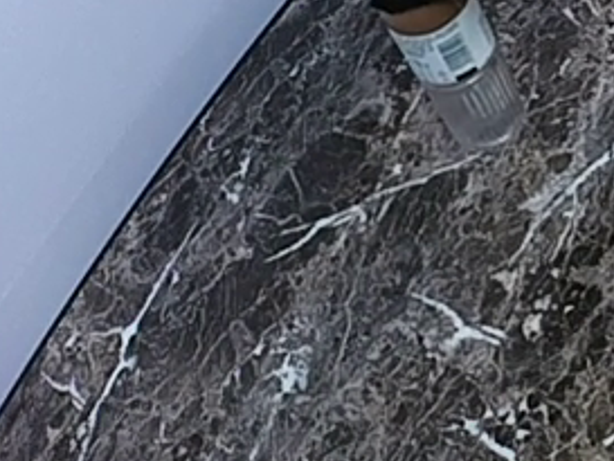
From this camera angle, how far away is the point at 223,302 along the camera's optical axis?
0.556 metres

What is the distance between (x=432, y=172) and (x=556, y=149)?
86mm

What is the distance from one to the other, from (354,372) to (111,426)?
0.669 ft

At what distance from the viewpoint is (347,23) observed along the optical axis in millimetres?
646

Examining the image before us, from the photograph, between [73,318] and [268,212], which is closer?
[268,212]

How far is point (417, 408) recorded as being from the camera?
17.11 inches

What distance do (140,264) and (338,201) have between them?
0.184 metres

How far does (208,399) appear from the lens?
51.9cm

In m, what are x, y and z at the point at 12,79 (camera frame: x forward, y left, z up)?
(0.587, 0.241, 0.115)

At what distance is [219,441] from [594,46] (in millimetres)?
369

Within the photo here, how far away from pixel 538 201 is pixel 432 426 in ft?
0.500

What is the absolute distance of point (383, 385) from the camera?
45.4 centimetres

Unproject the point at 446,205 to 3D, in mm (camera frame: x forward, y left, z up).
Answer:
(495, -90, 16)

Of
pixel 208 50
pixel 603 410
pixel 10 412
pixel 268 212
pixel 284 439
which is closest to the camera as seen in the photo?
pixel 603 410

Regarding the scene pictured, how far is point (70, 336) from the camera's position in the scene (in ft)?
2.056

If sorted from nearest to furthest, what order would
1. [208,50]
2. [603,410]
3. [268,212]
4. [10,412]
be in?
[603,410] → [268,212] → [10,412] → [208,50]

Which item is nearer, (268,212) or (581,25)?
(581,25)

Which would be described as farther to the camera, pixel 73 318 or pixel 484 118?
pixel 73 318

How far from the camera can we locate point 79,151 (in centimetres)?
64.7

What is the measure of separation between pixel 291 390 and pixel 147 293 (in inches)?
6.74

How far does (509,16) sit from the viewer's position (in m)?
0.552

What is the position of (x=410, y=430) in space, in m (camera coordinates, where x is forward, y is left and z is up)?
(0.430, -0.057, -0.115)

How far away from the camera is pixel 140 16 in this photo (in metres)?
0.642
